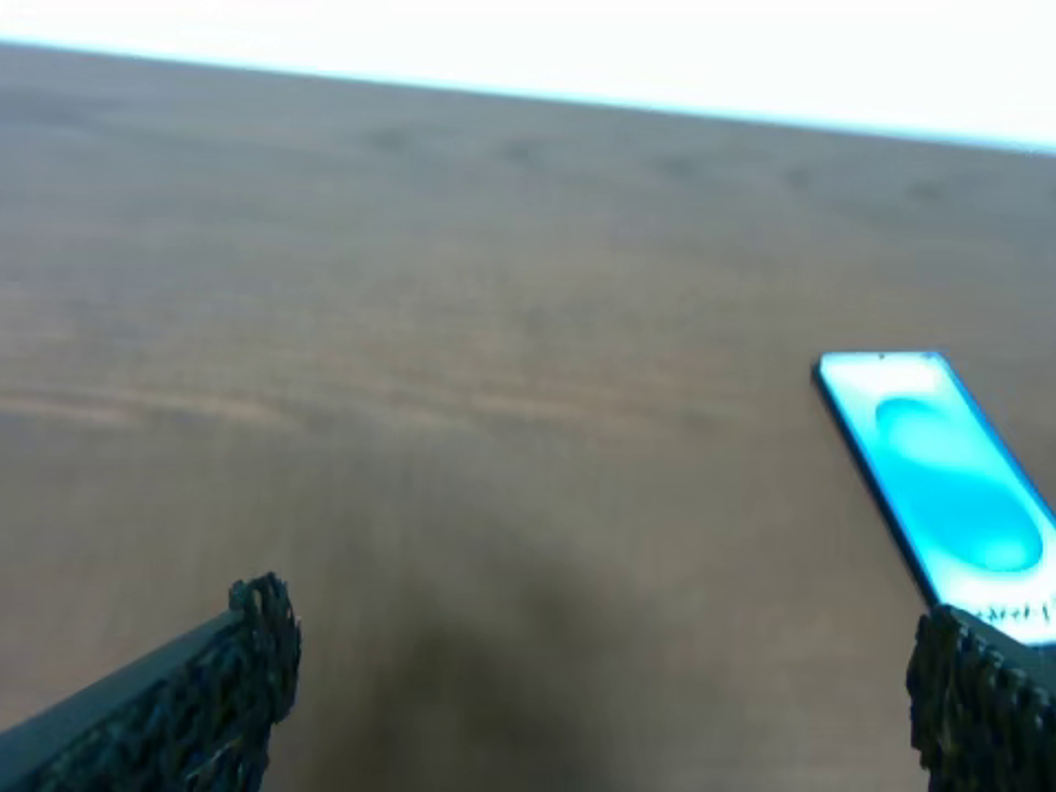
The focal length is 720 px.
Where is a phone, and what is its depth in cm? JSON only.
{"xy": [997, 562], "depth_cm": 28.8}
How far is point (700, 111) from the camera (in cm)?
57.8
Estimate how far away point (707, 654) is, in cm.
25.0
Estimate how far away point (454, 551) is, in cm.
26.3
